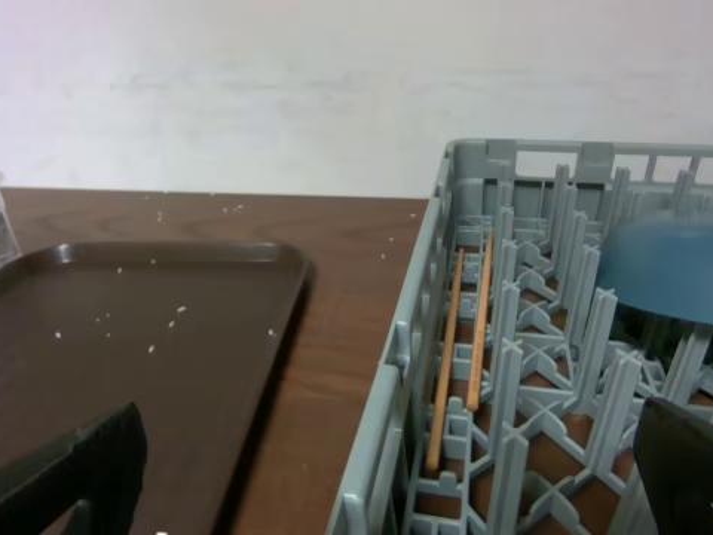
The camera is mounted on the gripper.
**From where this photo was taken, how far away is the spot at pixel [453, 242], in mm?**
Approximately 467 mm.

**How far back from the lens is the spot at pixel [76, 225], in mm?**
Approximately 611 mm.

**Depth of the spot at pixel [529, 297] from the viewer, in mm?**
Approximately 403 mm.

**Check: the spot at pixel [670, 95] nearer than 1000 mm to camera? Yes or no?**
Yes.

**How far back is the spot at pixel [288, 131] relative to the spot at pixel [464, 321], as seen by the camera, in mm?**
Approximately 225 mm.

